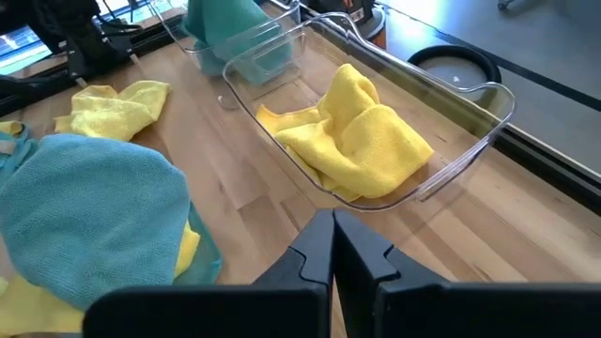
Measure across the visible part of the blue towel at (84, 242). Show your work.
True size ≈ 14.2 cm
Edge pixels: (71, 304), (108, 139)
Apparent size = √((108 − 71)² + (304 − 139)²) = 169 px
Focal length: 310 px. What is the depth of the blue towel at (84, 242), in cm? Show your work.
Distance = focal length × true size ÷ apparent size = 310 × 14.2 ÷ 169 = 26.0 cm
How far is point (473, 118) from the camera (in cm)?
36.4
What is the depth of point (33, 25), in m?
0.817
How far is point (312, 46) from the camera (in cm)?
54.0
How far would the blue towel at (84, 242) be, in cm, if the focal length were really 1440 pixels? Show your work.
Distance = focal length × true size ÷ apparent size = 1440 × 14.2 ÷ 169 = 121.0 cm
